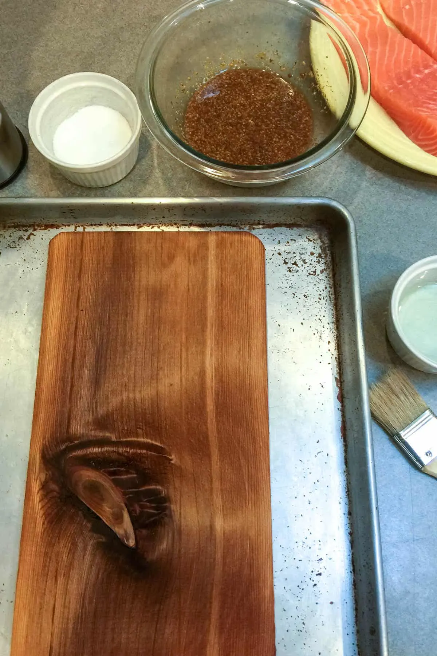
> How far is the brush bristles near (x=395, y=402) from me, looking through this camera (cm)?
40.5
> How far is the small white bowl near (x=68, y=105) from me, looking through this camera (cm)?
44.1
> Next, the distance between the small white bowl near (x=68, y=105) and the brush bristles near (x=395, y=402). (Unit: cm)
28.9
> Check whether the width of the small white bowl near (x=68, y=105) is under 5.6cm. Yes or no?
No
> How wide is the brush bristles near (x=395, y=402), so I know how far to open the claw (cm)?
3.9
